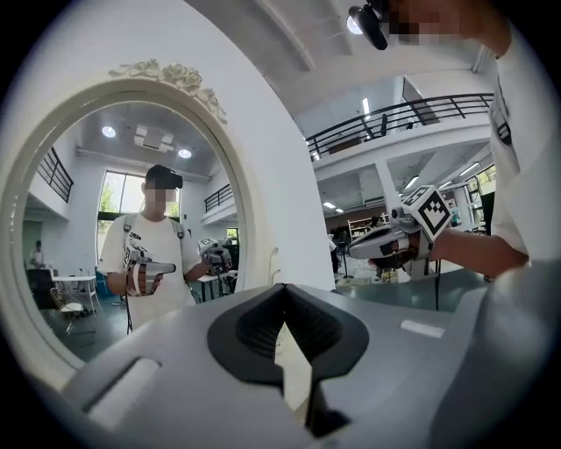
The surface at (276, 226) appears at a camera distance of 392 mm.
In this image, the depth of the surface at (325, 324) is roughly 64 mm.
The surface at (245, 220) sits 320 mm from the camera.
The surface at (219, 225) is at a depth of 5210 mm.
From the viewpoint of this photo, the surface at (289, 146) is 656 mm away.
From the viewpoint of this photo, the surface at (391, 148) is 1974 mm away.
